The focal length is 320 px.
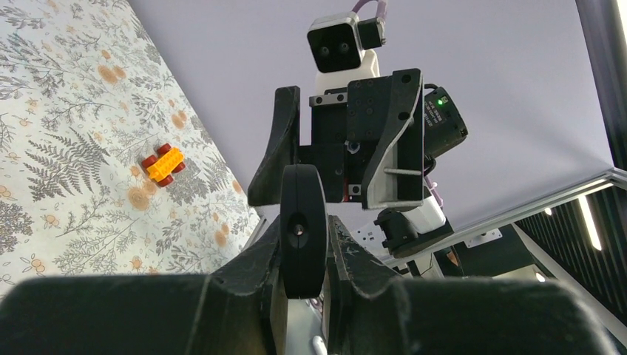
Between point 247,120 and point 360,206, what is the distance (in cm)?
41.2

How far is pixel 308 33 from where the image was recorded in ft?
0.884

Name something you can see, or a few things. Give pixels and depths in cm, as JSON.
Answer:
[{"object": "remote", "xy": [302, 230], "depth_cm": 8.8}, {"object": "yellow toy car", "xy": [164, 163], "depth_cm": 61.2}]

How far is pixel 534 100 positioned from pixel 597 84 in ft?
0.468

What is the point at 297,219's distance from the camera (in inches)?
3.45

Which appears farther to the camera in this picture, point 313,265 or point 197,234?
point 197,234

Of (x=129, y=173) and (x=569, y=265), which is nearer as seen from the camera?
(x=129, y=173)

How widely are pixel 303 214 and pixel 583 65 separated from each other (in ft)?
3.213

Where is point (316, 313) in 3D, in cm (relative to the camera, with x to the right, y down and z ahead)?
(0.6, 43.5, 104.2)

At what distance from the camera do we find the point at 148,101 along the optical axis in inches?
27.60

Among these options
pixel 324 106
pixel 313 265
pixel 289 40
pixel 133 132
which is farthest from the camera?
pixel 289 40

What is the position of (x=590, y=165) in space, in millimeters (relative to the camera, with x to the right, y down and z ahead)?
(736, -42, 840)

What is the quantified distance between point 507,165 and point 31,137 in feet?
3.314

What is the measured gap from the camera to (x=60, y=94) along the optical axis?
0.499m

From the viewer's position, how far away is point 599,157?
83.0 centimetres

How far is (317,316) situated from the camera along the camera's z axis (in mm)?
1033

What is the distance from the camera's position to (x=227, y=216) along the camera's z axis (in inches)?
31.17

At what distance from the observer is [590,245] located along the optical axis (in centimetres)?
338.4
